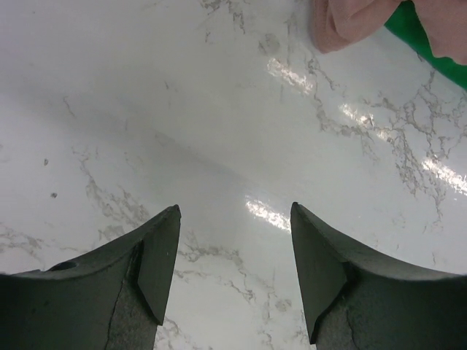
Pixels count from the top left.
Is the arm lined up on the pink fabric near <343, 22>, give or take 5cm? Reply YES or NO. NO
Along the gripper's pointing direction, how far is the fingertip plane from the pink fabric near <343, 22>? Roughly 69mm ahead of the tips.
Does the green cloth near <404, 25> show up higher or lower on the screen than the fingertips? In the image, the green cloth near <404, 25> appears higher than the fingertips.
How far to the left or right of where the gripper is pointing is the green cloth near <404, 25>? Looks like 102mm to the right.
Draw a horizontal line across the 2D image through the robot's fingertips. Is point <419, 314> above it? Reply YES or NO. NO.
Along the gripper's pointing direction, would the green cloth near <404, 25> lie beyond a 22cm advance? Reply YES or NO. NO
